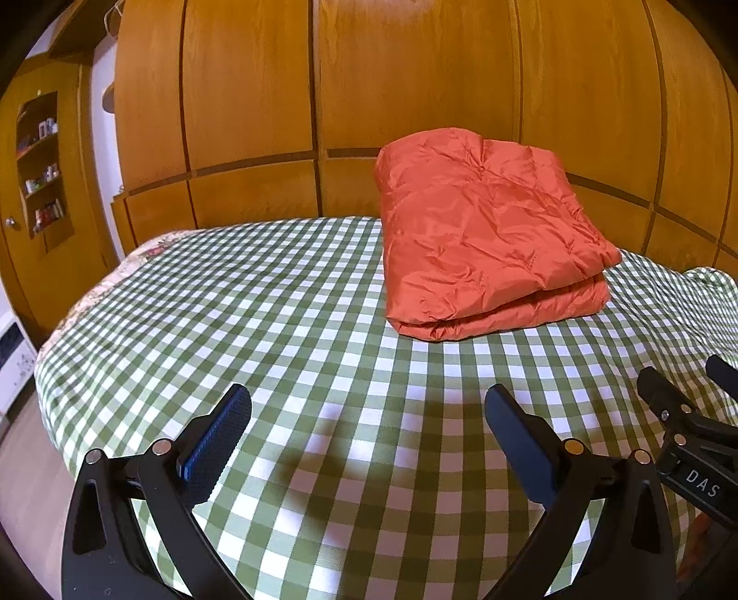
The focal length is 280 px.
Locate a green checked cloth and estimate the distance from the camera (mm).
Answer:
[277,300], 336 mm

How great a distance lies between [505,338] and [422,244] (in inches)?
4.91

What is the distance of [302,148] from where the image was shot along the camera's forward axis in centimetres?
50.5

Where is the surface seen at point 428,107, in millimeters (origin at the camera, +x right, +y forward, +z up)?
(111, 417, 367)

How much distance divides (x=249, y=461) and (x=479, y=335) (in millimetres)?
233

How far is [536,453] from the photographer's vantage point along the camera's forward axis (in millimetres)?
65

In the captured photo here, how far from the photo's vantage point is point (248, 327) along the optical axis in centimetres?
29.9

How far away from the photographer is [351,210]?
57.3cm

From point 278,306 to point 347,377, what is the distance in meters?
0.142

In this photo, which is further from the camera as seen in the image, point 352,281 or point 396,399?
point 352,281

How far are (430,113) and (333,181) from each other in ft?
0.788

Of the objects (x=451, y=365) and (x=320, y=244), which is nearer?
(x=451, y=365)

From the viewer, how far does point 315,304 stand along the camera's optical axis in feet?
1.057

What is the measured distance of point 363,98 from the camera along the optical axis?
1.406 feet

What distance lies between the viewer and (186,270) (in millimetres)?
433

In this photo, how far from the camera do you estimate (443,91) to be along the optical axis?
391 millimetres

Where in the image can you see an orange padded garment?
(485, 240)

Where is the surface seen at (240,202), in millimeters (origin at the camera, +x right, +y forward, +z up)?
(-301, 585, 248)

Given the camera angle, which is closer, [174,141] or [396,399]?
[396,399]
